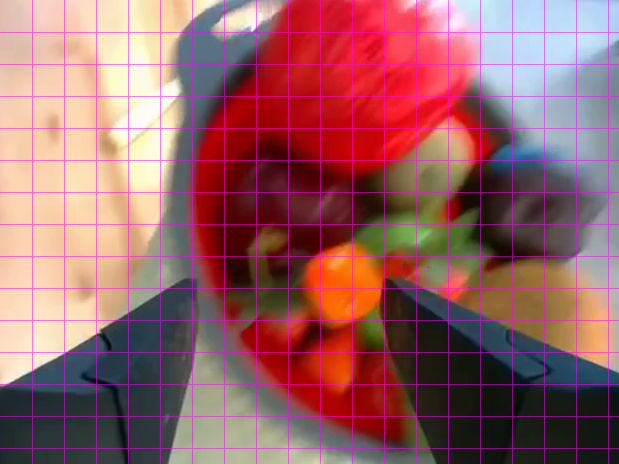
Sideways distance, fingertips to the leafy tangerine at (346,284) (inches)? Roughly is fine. right 1 in
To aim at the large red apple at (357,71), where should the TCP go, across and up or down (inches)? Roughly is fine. right 1 in, up 2 in
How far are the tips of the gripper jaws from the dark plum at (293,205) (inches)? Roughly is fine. 3 in
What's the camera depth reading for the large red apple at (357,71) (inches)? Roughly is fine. 5 in
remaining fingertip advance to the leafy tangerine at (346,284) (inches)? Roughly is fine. 2 in
